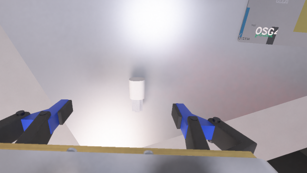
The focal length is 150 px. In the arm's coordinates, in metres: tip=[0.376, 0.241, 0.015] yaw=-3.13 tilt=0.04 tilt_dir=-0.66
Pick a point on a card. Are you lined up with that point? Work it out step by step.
Card: pixel (276, 12)
Spot straight below the gripper: (126, 89)
Gap right in the picture ~ 0.133 m
Gap up in the picture ~ 0.080 m
Picture right, in the arm's axes = (cos(yaw), sin(yaw)) = (cos(-3.13), sin(-3.13)) = (-1.000, -0.012)
Picture up, in the arm's axes = (-sin(yaw), cos(yaw)) = (0.012, -1.000)
Move = gap right * picture right + gap up * picture up = 0.133 * (-1.000, -0.012) + 0.080 * (0.012, -1.000) = (-0.132, -0.082) m
New position = tip + move = (0.376, 0.241) + (-0.132, -0.082) = (0.244, 0.159) m
Length of the move = sqrt((-0.132)**2 + (-0.082)**2) = 0.155 m
Lined up (within 0.02 m)? 0.155 >= 0.02, so no
